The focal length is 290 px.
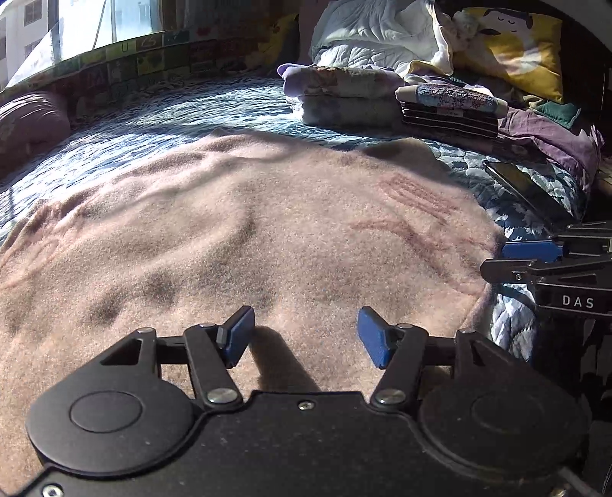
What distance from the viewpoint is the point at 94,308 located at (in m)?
0.15

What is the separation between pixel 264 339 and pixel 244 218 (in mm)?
111

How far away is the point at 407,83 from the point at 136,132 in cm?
64.9

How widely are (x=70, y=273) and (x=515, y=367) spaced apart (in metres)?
0.28

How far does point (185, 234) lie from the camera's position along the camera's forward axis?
0.727 feet

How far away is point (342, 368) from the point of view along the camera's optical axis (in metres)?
0.14

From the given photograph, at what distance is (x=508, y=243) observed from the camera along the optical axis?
0.643ft

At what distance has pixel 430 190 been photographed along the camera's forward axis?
0.26 metres

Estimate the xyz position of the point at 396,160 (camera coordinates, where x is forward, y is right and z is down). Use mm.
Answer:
(315, 105, -101)

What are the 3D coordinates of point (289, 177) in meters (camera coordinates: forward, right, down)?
(0.291, -0.019, -0.072)

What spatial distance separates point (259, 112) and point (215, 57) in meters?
1.31

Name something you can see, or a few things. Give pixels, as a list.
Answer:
- blue quilt (160,114)

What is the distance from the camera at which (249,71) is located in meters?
1.53

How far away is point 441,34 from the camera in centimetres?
55.2

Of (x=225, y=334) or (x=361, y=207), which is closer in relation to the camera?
(x=225, y=334)

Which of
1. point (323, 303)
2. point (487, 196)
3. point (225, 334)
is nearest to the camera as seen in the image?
point (225, 334)

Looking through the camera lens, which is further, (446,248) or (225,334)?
(446,248)

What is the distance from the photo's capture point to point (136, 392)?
2.16 inches
